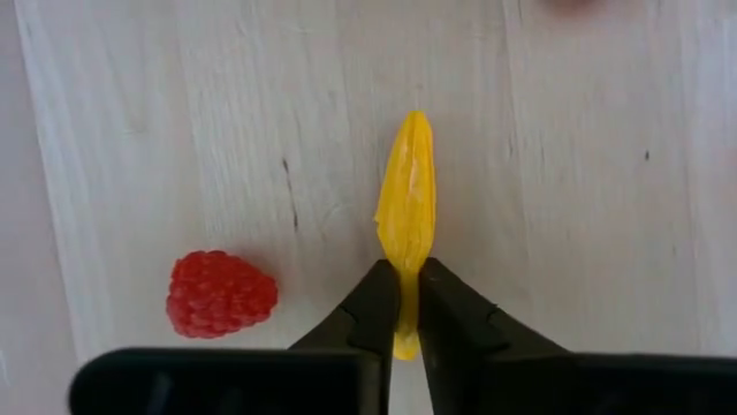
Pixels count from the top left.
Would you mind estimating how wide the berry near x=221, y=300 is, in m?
around 0.024 meters

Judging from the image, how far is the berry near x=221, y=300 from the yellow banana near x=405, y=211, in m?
around 0.049 meters

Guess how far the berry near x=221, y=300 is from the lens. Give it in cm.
around 8.8 centimeters

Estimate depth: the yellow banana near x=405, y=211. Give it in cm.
around 9.3 centimeters

